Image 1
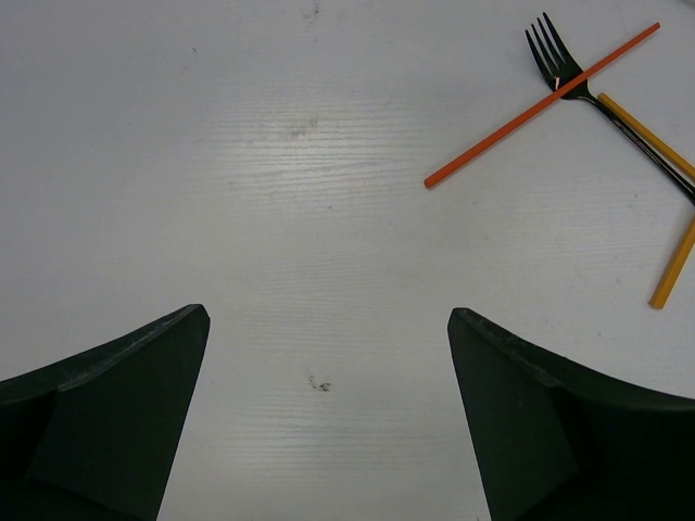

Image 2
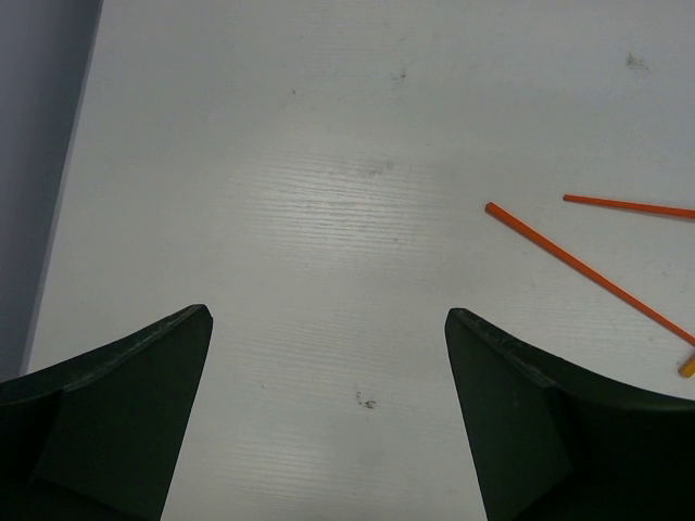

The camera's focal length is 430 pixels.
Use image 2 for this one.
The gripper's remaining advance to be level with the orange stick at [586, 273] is 12.1 cm.
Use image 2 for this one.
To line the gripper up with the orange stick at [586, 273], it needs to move 19.2 cm to the right.
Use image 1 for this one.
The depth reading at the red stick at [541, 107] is 29.0 cm.
